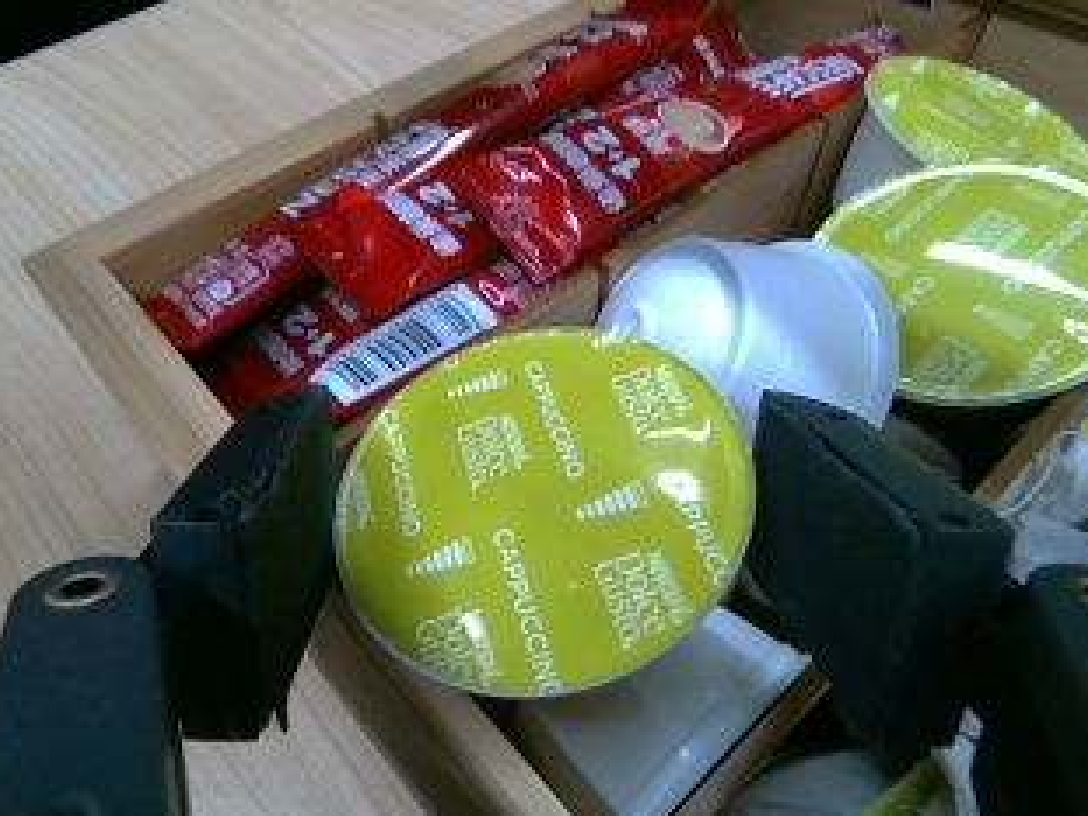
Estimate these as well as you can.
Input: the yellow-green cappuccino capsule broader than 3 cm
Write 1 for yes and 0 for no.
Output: 1
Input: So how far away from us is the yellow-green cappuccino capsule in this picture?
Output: I'd say 7.9 cm.
